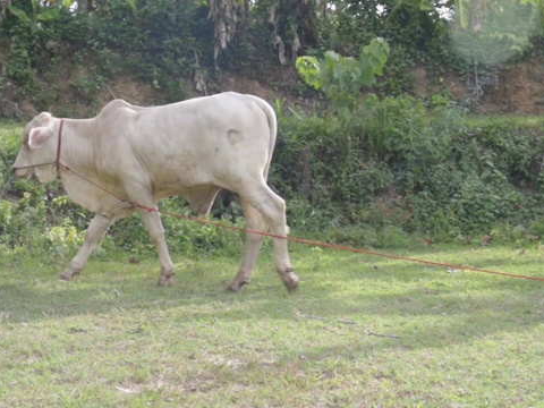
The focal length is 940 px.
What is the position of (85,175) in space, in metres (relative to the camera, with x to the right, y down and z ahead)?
(-1.63, -0.25, 8.20)

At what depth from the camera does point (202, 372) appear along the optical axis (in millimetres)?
5163

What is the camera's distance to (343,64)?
11.7 m

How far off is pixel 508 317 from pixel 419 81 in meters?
9.48

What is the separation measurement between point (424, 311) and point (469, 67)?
31.5 feet

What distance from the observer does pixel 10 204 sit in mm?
9700

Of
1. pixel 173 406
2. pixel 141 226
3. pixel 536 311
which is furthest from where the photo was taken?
pixel 141 226

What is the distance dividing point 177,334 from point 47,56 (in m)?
9.25

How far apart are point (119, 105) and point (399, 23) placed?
8.91 meters

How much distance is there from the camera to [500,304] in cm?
708

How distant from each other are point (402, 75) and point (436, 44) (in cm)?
96

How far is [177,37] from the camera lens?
1453cm

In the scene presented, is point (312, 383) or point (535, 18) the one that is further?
point (535, 18)

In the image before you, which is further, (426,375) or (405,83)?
(405,83)

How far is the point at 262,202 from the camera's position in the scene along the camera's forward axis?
24.3ft

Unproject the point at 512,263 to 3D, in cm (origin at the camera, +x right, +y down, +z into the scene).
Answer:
(244, 60, 945)

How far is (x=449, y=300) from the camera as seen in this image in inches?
284

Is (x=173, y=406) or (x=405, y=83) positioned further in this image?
(x=405, y=83)

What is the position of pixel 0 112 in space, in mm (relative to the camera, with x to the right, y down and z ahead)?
(-3879, -1304, 13438)

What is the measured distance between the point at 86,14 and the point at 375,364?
10973mm

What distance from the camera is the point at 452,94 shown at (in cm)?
1548

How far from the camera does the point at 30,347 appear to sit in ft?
18.7

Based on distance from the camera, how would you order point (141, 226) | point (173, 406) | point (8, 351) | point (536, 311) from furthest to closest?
point (141, 226), point (536, 311), point (8, 351), point (173, 406)
